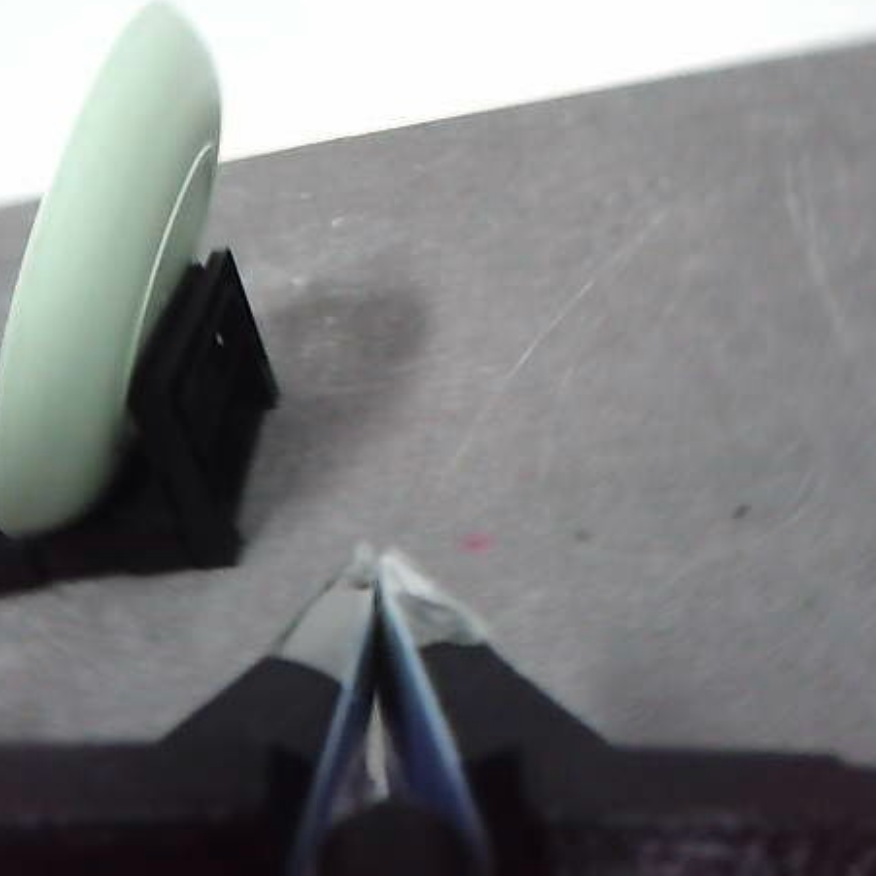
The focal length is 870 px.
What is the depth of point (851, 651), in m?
0.24
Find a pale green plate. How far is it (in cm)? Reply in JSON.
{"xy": [115, 235], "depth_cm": 25.5}
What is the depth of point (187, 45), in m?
0.30
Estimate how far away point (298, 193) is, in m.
0.65
